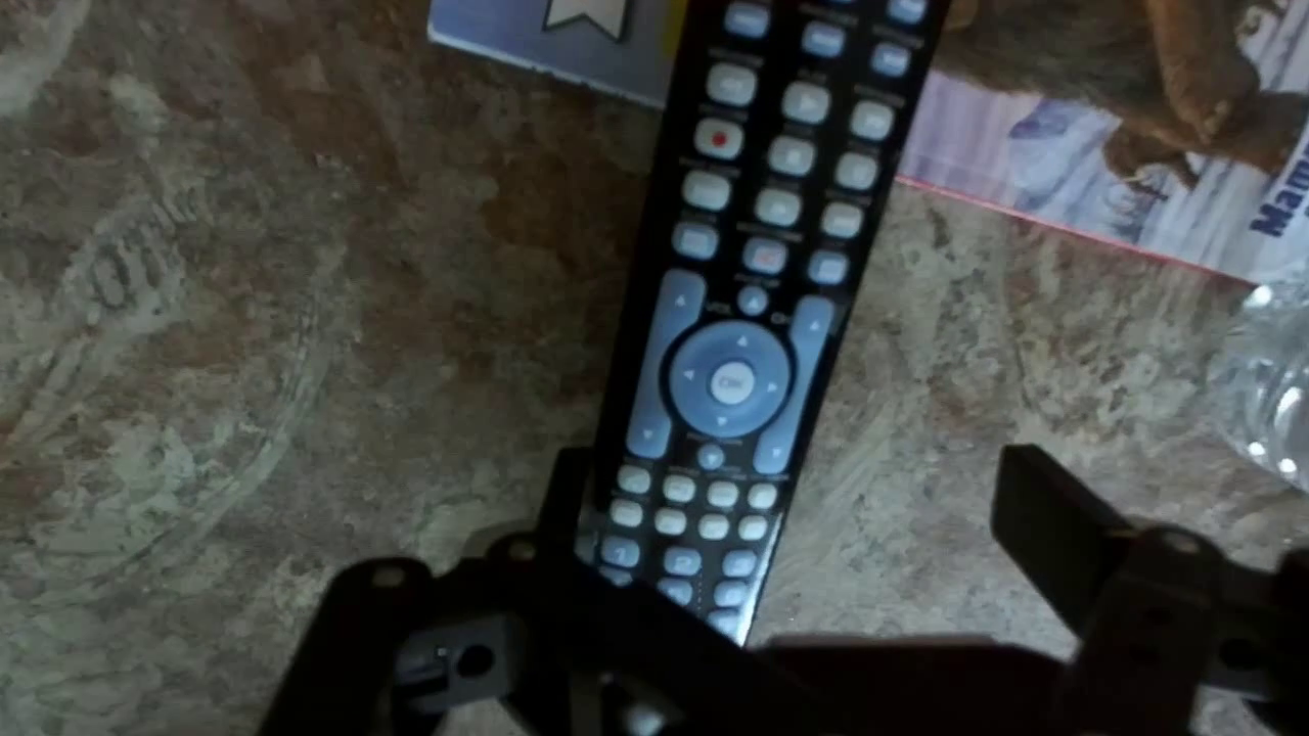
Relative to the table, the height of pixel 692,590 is 3.8cm.
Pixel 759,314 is 3.8cm above the table.
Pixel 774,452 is 3.9cm above the table.
